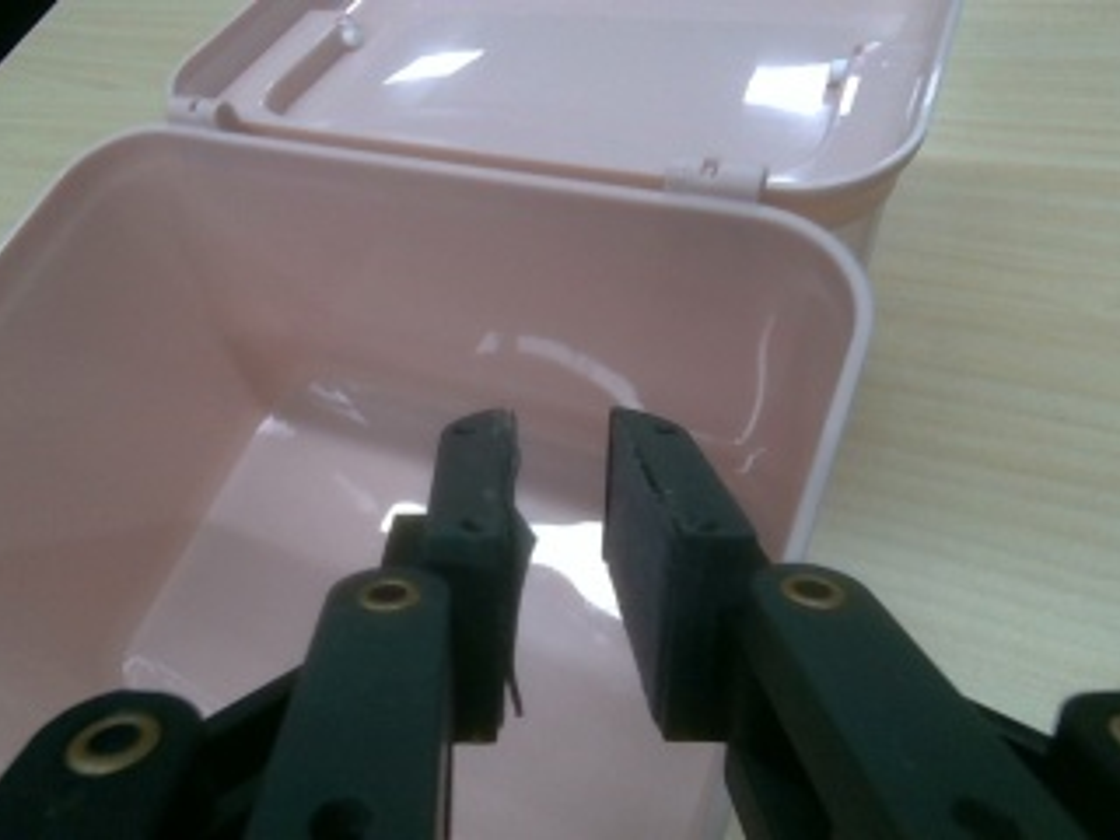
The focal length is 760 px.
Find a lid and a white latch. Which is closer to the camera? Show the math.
Lid: pixel (334, 82), depth ≈ 26.9 cm
White latch: pixel (698, 176), depth ≈ 15.8 cm
Compare the depths: 15.8 < 26.9
Closer: white latch
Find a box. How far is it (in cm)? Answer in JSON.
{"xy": [89, 509], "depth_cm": 25.3}
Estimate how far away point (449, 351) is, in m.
0.258
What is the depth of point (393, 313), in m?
0.252
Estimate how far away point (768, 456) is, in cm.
21.4
